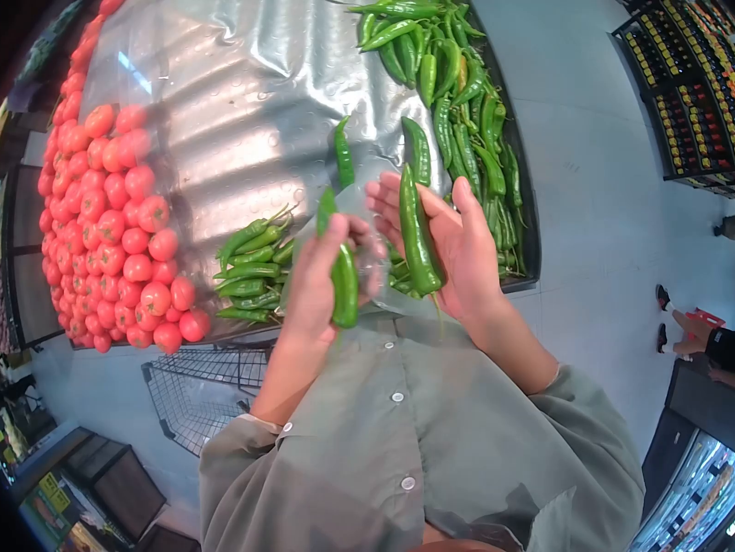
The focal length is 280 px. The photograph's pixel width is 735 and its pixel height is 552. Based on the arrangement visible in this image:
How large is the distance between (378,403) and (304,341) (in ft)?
0.31

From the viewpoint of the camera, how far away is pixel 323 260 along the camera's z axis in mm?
239

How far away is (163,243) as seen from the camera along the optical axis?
0.44 m

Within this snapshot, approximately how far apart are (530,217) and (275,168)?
499mm

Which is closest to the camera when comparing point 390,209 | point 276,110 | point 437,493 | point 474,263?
point 437,493

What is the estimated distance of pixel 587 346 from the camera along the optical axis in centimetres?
139.4

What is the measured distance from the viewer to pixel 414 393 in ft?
0.89

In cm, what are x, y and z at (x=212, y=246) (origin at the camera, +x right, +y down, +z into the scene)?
(-32.1, -6.3, 52.1)

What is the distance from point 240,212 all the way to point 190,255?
16.3 cm

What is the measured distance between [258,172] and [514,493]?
557 millimetres

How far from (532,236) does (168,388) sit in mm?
1427

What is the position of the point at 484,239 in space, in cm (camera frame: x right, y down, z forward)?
(9.4, -3.0, 21.5)

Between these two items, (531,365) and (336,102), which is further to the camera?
(336,102)

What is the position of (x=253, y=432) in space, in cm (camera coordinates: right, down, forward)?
(-14.8, 19.3, 29.6)

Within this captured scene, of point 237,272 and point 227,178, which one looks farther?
point 237,272

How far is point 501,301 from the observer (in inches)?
9.67

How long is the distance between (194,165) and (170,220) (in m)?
0.14

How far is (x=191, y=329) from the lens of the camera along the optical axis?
1.756ft

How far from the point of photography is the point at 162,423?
865 mm

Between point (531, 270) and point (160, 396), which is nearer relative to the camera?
point (531, 270)

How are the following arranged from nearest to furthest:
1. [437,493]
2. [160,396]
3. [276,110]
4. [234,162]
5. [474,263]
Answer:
[437,493], [474,263], [276,110], [234,162], [160,396]

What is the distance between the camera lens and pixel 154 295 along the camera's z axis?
1.465ft

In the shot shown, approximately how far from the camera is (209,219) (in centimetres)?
49.5
